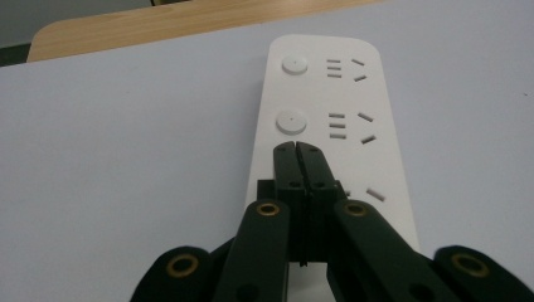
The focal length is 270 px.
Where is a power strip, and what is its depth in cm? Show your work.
Pixel: (325, 108)
Opposite edges: (257, 124), (396, 146)
Apparent span = √((396 - 257)² + (146 - 124)²) = 141 px
Actual span ≈ 6.7 cm
Depth = focal length · actual span / apparent span = 270 · 6.7 / 141 = 12.8 cm
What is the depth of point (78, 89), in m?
0.19
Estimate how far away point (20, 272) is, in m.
0.13
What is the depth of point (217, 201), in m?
0.14
